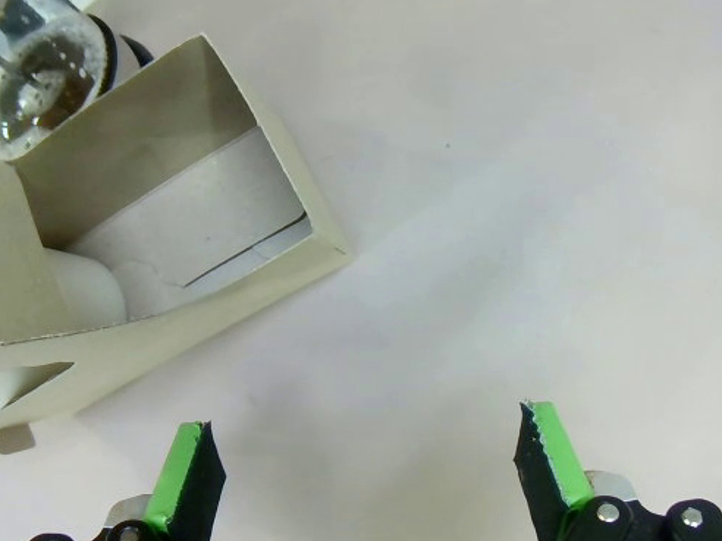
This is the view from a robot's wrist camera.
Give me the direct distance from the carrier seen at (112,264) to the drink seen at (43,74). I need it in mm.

115 millimeters

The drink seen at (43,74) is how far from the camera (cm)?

17.2 centimeters

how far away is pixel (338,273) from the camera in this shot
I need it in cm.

24.4 centimeters

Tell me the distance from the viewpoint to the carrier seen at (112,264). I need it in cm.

26.0 centimeters

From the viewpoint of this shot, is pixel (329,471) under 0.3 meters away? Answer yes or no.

Yes

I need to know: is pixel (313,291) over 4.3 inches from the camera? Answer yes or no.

Yes

